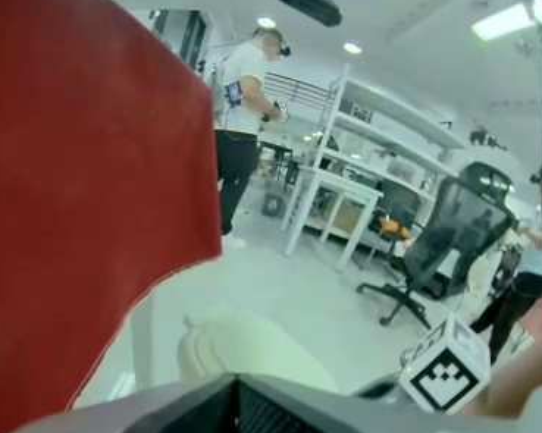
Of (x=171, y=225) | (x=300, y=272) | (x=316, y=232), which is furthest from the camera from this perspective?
(x=316, y=232)

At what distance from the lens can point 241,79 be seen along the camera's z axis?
4.219ft

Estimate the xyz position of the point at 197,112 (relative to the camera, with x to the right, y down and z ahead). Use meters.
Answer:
(-0.089, -0.137, 0.270)

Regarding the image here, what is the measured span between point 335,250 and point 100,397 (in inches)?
98.70

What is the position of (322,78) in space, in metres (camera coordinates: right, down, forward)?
(1.798, -4.645, 7.188)

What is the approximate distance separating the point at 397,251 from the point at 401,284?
1071 mm

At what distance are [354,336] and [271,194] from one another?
2.302 meters

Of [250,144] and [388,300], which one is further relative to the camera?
[388,300]

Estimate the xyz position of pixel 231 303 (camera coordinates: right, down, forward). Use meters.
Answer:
(-0.200, 0.448, 1.072)

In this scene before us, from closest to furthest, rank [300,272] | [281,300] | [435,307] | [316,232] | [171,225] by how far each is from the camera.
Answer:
[171,225] < [281,300] < [300,272] < [435,307] < [316,232]

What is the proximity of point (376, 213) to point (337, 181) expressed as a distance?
3.262 feet

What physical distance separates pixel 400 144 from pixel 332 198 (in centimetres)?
104.8

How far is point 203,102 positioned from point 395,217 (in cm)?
241.7

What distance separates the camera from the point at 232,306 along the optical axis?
3.458ft

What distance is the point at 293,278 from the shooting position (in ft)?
5.122

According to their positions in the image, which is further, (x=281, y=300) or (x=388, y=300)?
(x=388, y=300)

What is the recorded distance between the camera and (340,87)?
2.391 metres

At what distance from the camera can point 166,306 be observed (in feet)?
2.908

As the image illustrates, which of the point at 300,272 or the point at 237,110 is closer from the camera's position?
the point at 237,110

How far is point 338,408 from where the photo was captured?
0.198ft

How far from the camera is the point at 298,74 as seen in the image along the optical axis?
7.168m

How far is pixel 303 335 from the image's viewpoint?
3.317 feet

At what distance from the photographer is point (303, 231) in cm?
287.6
